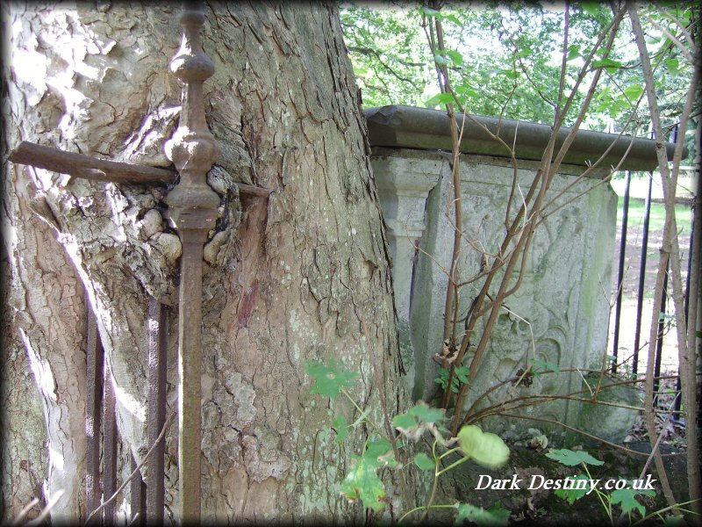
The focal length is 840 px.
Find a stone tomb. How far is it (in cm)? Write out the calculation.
Pixel: (552, 262)
Edges: (441, 111), (586, 430)
Size in pixels = sqrt((586 - 441)^2 + (430 - 111)^2) = 350 px
Real size ≈ 103.8 cm
Distance = focal length * real size / size in pixels = 840 * 103.8 / 350 = 249.1 cm
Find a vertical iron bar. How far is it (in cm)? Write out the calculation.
Pixel: (189, 374)
Edges: (189, 229), (189, 519)
Size in pixels = 519 - 229 = 290 px
Real size ≈ 49.5 cm
Distance = focal length * real size / size in pixels = 840 * 49.5 / 290 = 143.4 cm
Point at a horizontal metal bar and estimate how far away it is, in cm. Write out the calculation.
Pixel: (104, 169)
Edges: (10, 155), (269, 193)
Size in pixels = sqrt((269 - 10)^2 + (193 - 155)^2) = 262 px
Real size ≈ 43.4 cm
Distance = focal length * real size / size in pixels = 840 * 43.4 / 262 = 139.1 cm
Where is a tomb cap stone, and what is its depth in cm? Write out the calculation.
Pixel: (526, 139)
Edges: (366, 120), (684, 155)
Size in pixels = sqrt((684 - 366)^2 + (155 - 120)^2) = 320 px
Real size ≈ 89.0 cm
Distance = focal length * real size / size in pixels = 840 * 89.0 / 320 = 233.6 cm
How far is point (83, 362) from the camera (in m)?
1.77
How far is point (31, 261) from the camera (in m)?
1.70
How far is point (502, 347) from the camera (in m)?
2.55
